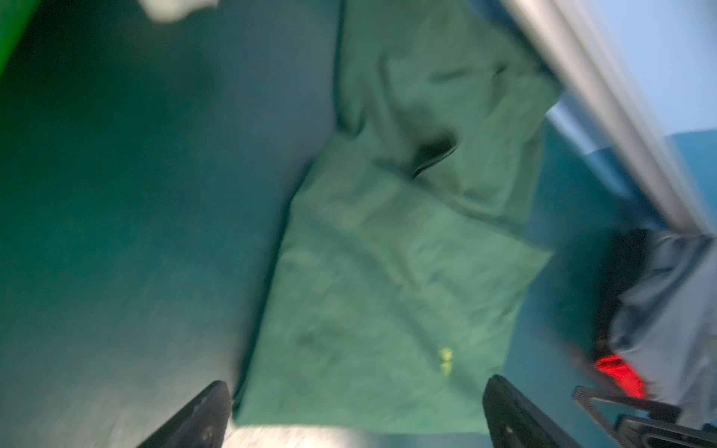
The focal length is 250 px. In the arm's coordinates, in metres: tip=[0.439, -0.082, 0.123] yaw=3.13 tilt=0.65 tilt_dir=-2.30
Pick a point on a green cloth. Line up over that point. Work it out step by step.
Green cloth: at (407, 271)
Where the gripper would land: (286, 306)
Offset right in the picture ~ 0.113 m
Offset up in the picture ~ 0.017 m
Picture right, in the arm's axes = (cos(yaw), sin(yaw)) = (cos(3.13), sin(3.13)) = (-1.000, 0.012)
Picture up, in the arm's axes = (-sin(yaw), cos(yaw)) = (-0.012, -1.000)
Move = offset right * picture right + offset up * picture up = 0.113 * (-1.000, 0.012) + 0.017 * (-0.012, -1.000) = (-0.113, -0.016) m
Goal = tip + move = (0.439, -0.082) + (-0.113, -0.016) = (0.326, -0.098) m
Distance to move = sqrt((-0.113)**2 + (-0.016)**2) = 0.114 m
Lined up before the move (within 0.02 m)? 0.114 >= 0.02, so no
